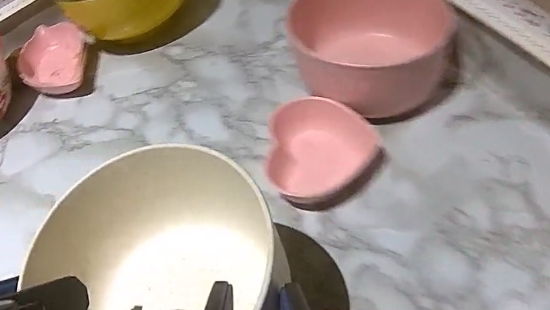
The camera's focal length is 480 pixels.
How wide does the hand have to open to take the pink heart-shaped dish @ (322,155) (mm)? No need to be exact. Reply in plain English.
Somewhere near 69 mm.
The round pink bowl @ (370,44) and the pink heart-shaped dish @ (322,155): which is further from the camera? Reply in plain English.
My answer is the round pink bowl.
